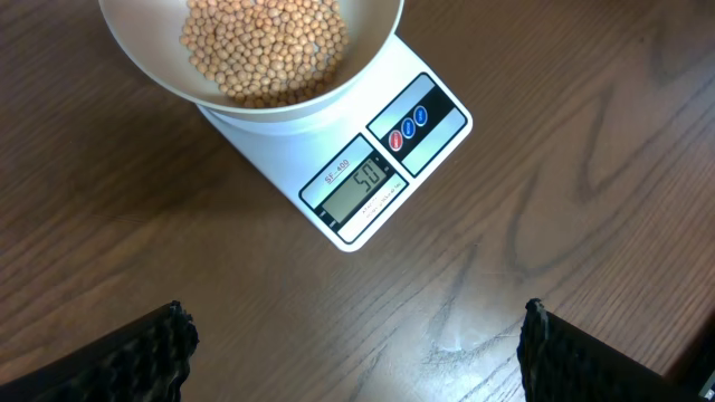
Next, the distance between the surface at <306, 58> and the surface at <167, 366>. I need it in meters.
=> 0.217 meters
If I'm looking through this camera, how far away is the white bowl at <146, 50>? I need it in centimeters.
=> 20.5 centimeters
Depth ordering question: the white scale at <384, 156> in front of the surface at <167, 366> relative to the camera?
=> no
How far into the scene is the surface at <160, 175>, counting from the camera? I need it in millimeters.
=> 278 millimeters
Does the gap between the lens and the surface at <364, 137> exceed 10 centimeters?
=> yes
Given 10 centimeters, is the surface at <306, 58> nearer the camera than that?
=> no
